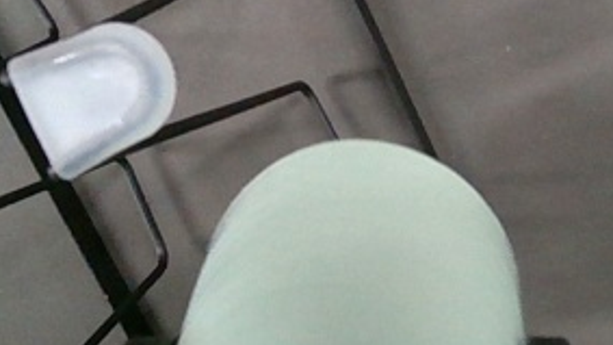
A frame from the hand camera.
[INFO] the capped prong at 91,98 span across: 1.0 inches
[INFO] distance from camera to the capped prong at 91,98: 5.1 inches
